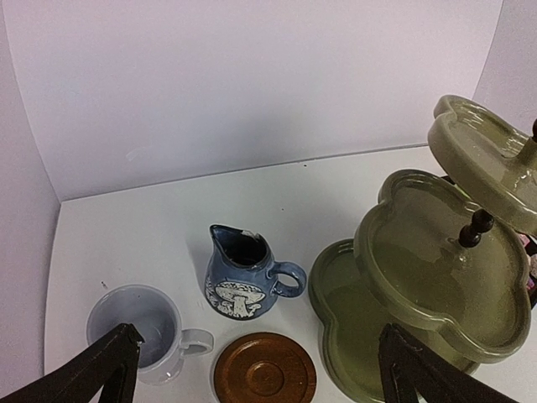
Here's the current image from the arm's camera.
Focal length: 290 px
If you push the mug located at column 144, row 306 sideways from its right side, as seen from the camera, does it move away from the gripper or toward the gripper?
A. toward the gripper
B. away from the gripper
B.
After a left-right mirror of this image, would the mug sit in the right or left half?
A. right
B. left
A.
